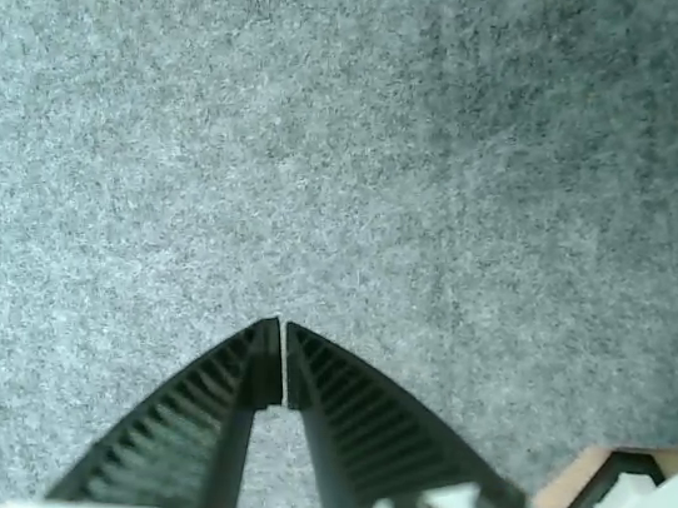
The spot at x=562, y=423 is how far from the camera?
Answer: around 21.3 cm
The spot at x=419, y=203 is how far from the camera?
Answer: around 21.3 cm
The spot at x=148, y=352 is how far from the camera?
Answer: around 25.4 cm
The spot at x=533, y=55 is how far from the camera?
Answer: around 19.4 cm
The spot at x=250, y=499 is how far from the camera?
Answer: around 25.8 cm
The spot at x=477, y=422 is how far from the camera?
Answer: around 22.4 cm
